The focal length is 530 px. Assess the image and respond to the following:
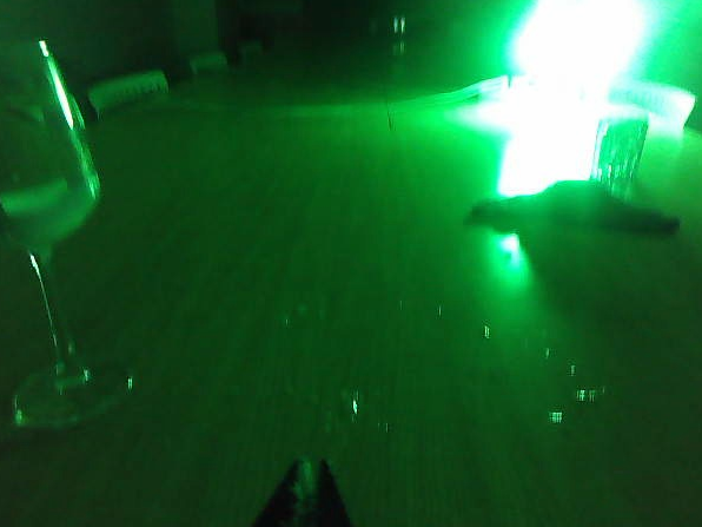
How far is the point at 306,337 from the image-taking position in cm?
44.4

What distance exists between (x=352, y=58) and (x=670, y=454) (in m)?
2.56

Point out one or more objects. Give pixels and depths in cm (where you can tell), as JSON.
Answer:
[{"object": "small tumbler", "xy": [618, 151], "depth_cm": 87.5}, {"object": "glass", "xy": [46, 251]}]

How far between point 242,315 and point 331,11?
360.0 cm

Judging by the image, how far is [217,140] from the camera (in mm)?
1112

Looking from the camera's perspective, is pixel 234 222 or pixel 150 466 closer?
pixel 150 466

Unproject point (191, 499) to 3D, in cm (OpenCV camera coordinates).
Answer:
(-8.8, 13.0, 29.9)

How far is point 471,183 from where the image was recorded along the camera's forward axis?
0.84m

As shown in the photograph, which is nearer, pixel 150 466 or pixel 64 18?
pixel 150 466

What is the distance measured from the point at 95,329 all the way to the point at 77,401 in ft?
0.32

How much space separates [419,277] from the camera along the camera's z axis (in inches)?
21.41

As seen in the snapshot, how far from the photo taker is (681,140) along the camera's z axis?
111.2cm

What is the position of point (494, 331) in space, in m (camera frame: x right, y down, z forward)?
(0.121, 0.058, 0.453)

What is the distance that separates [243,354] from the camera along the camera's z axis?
0.42 metres

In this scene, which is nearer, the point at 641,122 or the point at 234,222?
the point at 234,222

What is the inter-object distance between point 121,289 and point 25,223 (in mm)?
238

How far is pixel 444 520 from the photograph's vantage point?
0.29 metres

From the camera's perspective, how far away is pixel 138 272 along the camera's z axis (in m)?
0.56
